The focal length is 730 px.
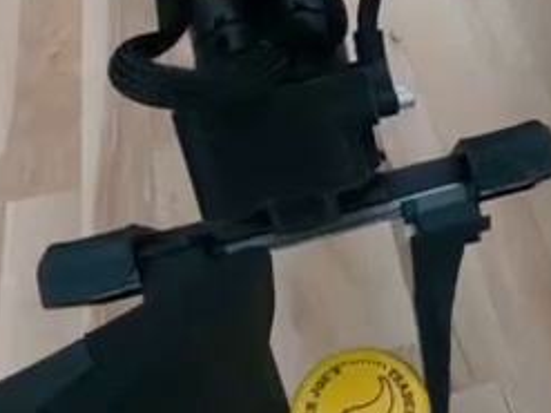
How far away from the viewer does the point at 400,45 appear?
51.0 centimetres

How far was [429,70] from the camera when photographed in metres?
0.493

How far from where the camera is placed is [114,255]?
259mm

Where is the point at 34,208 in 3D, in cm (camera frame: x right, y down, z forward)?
(-14.1, 0.0, 47.7)

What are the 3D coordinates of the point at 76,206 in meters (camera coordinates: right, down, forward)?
(-0.116, -0.001, 0.473)

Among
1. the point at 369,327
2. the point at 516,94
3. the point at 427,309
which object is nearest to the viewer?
the point at 427,309

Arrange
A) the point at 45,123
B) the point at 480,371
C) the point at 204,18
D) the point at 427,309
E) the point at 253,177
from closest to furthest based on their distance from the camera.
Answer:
1. the point at 253,177
2. the point at 204,18
3. the point at 427,309
4. the point at 480,371
5. the point at 45,123

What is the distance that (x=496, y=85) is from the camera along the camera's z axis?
1.568ft

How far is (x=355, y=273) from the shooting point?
420mm

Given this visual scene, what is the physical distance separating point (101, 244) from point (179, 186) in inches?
8.28

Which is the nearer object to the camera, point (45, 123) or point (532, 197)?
point (532, 197)

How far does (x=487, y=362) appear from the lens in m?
0.380

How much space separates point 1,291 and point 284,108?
30.2 cm

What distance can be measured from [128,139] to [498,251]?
0.248 m

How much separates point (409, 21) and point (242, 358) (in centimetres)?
46.3

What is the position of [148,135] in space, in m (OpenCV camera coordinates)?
(-0.079, -0.047, 0.496)

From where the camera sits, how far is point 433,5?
1.726 ft

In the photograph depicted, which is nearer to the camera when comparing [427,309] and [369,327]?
[427,309]

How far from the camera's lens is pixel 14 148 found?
1.656ft

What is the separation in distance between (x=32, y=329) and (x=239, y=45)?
0.266 meters

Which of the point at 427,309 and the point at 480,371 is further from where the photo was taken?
the point at 480,371

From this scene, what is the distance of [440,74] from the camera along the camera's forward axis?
1.606 ft

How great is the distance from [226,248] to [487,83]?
288 mm
